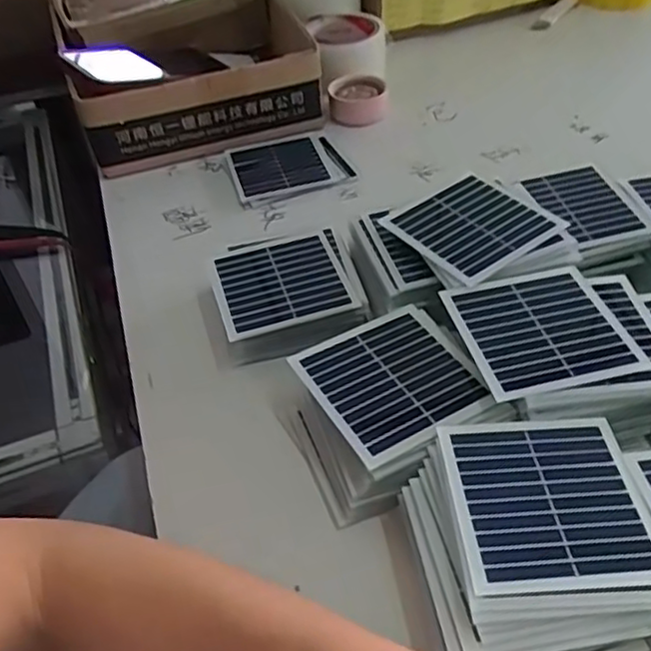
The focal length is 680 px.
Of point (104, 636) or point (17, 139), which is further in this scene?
point (17, 139)

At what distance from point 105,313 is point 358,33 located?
42.5 cm

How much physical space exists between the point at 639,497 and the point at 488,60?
0.603 metres

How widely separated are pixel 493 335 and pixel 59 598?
29.0 cm

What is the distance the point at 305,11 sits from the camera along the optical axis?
2.738ft

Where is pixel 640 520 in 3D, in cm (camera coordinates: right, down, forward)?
(14.6, 9.0, 31.7)

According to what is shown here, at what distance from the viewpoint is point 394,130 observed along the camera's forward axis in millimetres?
694

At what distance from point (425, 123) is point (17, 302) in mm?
559

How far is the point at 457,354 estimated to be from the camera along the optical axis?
401 millimetres

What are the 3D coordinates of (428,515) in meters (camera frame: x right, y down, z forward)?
(0.052, 0.095, 0.341)

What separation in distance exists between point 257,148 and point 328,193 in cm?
10.7

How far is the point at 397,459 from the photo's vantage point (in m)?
0.352

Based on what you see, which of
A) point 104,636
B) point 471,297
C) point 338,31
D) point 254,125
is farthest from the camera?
point 338,31

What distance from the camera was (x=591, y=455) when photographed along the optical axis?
34.2 centimetres

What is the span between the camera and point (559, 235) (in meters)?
0.448

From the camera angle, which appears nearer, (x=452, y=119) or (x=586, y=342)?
(x=586, y=342)

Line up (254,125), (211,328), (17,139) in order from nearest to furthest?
1. (211,328)
2. (254,125)
3. (17,139)

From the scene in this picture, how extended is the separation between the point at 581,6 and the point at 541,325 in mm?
628

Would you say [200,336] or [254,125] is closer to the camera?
[200,336]

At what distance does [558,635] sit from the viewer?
29.5cm

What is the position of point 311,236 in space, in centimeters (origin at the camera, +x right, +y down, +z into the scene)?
(-1.1, -6.6, 50.3)

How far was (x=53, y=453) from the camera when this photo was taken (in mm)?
487

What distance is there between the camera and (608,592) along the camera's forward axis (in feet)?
0.966
